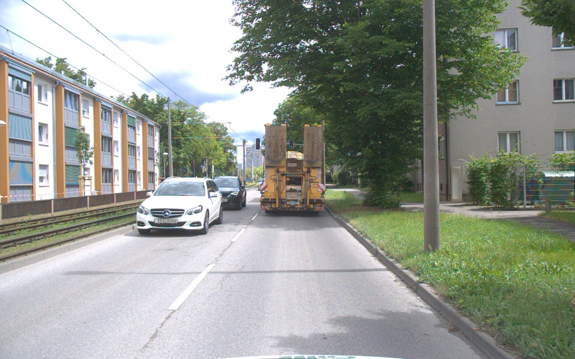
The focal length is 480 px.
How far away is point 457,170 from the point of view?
25.8 metres

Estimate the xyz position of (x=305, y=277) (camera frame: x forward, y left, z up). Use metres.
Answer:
(7.64, -0.21, -1.52)

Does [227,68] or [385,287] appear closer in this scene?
[385,287]

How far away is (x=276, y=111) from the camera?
70.4m

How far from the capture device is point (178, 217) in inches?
498

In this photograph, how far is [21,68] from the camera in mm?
29570

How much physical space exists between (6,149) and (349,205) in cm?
1982

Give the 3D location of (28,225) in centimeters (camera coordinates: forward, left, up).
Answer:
(1849, 1009, -179)

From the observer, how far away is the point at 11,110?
92.1 feet

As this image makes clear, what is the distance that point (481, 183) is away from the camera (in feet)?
73.5

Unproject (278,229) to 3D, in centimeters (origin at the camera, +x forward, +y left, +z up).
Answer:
(1446, 40, -152)

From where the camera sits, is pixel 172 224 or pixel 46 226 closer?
pixel 172 224

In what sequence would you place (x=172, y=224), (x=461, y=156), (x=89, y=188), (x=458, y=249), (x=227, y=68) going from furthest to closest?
(x=89, y=188) → (x=461, y=156) → (x=227, y=68) → (x=172, y=224) → (x=458, y=249)

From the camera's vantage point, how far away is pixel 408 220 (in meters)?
13.9

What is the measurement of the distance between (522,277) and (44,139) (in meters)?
34.0

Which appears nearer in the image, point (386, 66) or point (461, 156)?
point (386, 66)

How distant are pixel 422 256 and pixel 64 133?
32725mm

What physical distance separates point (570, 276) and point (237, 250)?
636cm

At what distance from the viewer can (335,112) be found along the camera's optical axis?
2180 cm

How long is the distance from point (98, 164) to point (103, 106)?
16.0 ft

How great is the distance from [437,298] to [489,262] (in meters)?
1.21

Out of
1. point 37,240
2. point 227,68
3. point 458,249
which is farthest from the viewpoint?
point 227,68

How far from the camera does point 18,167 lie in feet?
93.9
